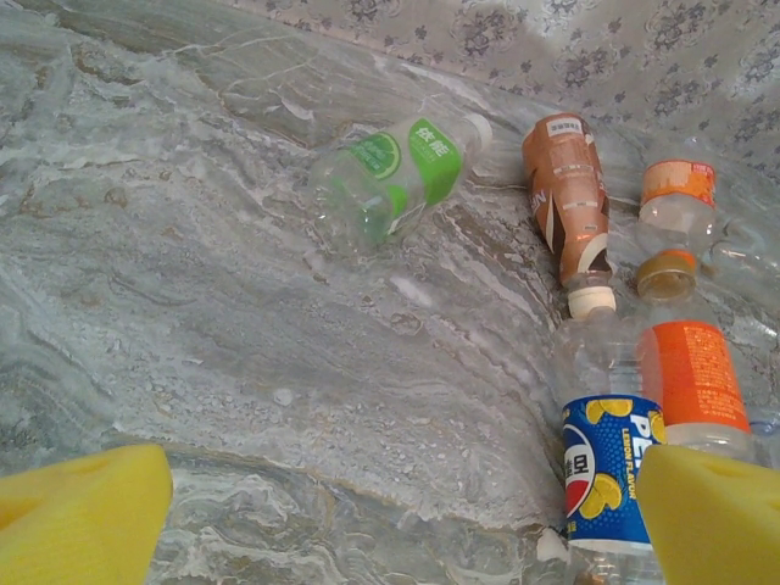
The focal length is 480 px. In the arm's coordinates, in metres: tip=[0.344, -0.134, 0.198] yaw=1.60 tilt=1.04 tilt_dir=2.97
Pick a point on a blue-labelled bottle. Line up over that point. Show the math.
Blue-labelled bottle: at (613, 469)
Where the gripper would land: (289, 545)
Gap right in the picture ≈ 0.160 m
Gap up in the picture ≈ 0.035 m
Picture right, in the arm's axes = (cos(yaw), sin(yaw)) = (cos(1.60), sin(1.60)) = (-0.029, 1.000)
Picture up, in the arm's axes = (-sin(yaw), cos(yaw)) = (-1.000, -0.029)
Move = gap right * picture right + gap up * picture up = 0.160 * (-0.029, 1.000) + 0.035 * (-1.000, -0.029) = (-0.040, 0.159) m
New position = tip + move = (0.344, -0.134) + (-0.040, 0.159) = (0.304, 0.025) m
Length of the move = sqrt((-0.040)^2 + 0.159^2) = 0.164 m
Lined up already (within 0.02 m)? 0.164 >= 0.02, so no
